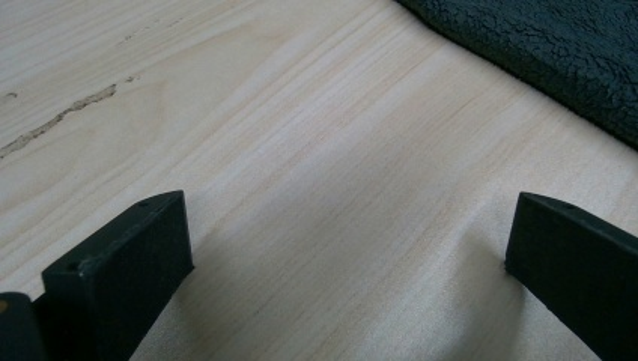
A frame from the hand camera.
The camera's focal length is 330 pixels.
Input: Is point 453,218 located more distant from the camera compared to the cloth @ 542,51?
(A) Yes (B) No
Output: (B)
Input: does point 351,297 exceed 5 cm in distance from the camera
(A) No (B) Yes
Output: (B)
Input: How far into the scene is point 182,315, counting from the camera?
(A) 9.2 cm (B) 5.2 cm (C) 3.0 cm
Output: (A)
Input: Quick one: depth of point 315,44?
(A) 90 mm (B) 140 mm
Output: (B)
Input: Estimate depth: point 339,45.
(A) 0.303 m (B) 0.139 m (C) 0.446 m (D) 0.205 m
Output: (B)
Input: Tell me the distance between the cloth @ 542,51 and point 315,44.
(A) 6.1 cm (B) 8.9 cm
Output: (B)
